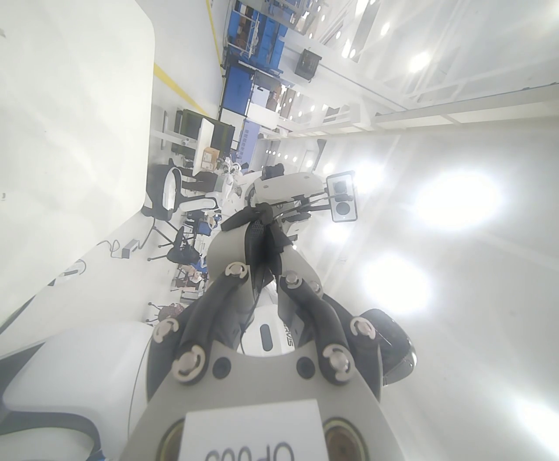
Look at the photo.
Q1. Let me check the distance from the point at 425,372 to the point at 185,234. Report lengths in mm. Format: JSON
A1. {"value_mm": 5169}

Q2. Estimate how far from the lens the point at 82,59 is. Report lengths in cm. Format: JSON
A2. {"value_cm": 36.0}

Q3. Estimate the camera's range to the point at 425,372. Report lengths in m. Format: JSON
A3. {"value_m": 3.506}

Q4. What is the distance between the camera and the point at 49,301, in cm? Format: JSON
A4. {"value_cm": 134.9}

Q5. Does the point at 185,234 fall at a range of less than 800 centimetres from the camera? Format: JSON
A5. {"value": true}

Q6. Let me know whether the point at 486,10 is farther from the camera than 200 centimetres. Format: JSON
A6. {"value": true}

